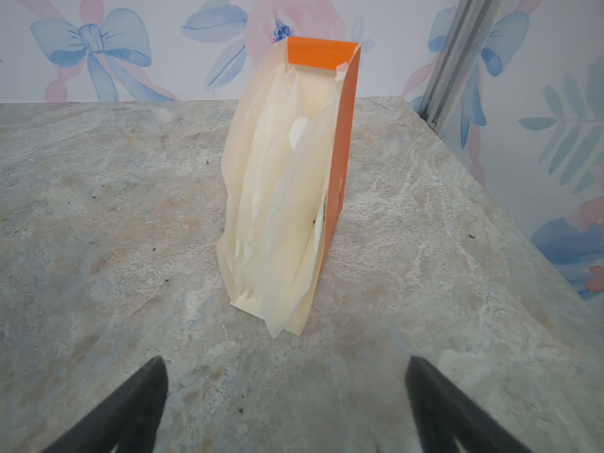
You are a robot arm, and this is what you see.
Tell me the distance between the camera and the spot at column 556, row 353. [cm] It's roughly 18.5 centimeters from the lens.
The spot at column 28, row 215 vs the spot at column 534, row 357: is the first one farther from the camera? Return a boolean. true
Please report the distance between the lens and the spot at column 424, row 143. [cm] About 35.0 centimeters from the camera.
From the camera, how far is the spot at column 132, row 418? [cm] The depth is 7.1 centimeters.
